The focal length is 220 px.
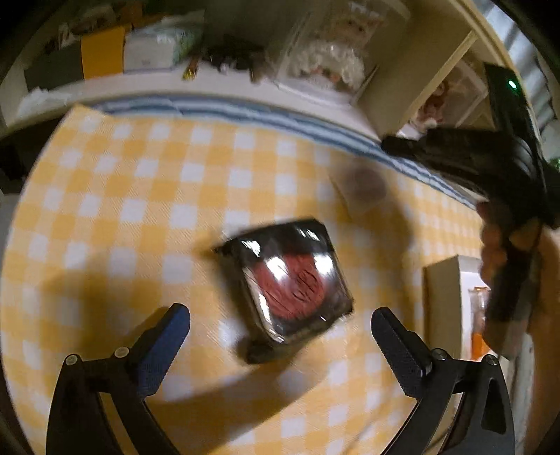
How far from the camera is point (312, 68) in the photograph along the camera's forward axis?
19.8cm

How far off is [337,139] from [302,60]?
0.374 ft

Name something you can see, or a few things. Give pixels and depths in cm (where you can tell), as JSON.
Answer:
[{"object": "snack", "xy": [287, 291]}, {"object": "yellow checked cloth", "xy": [140, 210], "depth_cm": 11.6}]

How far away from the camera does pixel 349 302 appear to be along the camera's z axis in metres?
0.123

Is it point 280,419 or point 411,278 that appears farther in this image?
point 411,278

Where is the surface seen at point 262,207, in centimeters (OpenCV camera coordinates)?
(-1.2, -2.4, 14.4)

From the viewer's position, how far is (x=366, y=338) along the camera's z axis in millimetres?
144

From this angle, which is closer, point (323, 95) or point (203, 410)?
point (203, 410)

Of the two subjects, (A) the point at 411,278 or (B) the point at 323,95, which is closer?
(A) the point at 411,278

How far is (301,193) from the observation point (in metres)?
0.158

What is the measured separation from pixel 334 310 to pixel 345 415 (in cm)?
9.2

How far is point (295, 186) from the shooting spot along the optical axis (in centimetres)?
15.8

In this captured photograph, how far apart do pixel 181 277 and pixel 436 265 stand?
0.223 m

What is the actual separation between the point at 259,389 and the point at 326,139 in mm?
212

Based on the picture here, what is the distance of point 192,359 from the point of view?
104 mm

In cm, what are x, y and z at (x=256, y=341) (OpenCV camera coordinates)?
(-1.4, 5.8, 11.9)

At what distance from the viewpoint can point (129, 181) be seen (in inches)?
4.63

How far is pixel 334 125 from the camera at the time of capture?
208 mm
